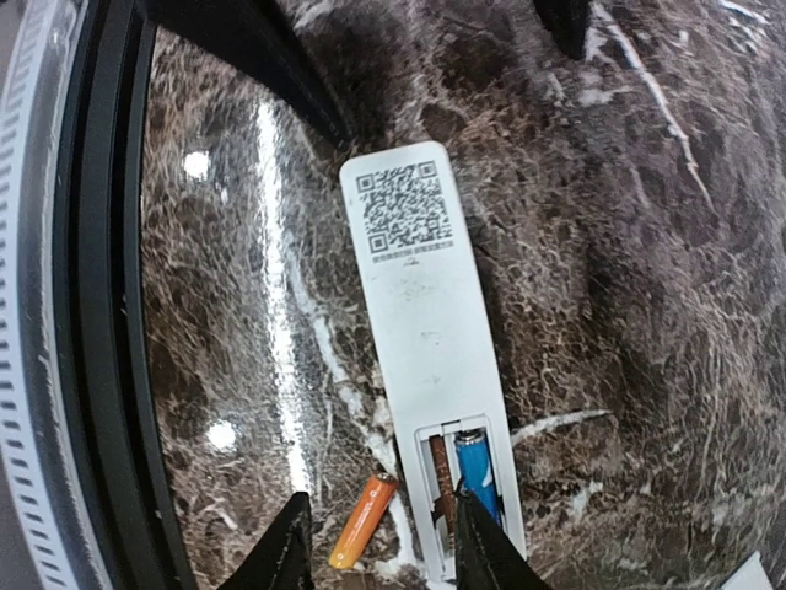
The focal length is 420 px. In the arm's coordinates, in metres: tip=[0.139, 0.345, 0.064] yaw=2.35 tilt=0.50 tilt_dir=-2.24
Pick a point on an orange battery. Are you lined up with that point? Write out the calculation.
Orange battery: pixel (365, 520)
Going straight down, the gripper lands at: (393, 446)
Error right in the picture ≈ -0.010 m
Error up in the picture ≈ -0.028 m
Picture right, in the arm's axes = (cos(yaw), sin(yaw)) = (cos(2.35), sin(2.35)) = (-0.703, 0.711)
Picture up, in the arm's axes = (-sin(yaw), cos(yaw)) = (-0.711, -0.703)
Move = error right × picture right + error up × picture up = -0.010 × (-0.703, 0.711) + (-0.028) × (-0.711, -0.703) = (0.027, 0.013) m
Goal = tip + move = (0.139, 0.345) + (0.027, 0.013) = (0.166, 0.358) m
Length of the move = √(0.027² + 0.013²) = 0.030 m
Lined up (within 0.02 m)? 0.030 ≥ 0.02, so no
